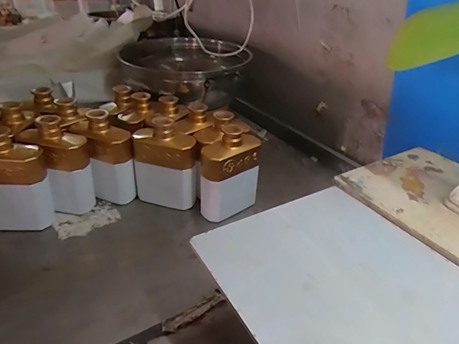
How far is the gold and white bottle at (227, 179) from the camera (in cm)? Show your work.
Endpoints: (230, 124), (222, 221)
Real size ≈ 17.2 cm
Size in the image = √((230 − 222)² + (221 − 124)²) = 97 px
Focal length ≈ 330 px
Depth = focal length × real size ÷ size in the image = 330 × 17.2 ÷ 97 = 58.5 cm
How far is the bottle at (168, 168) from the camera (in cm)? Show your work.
Endpoints: (163, 116), (163, 206)
Real size ≈ 17.0 cm
Size in the image = 206 − 116 = 90 px
Depth = focal length × real size ÷ size in the image = 330 × 17.0 ÷ 90 = 62.3 cm
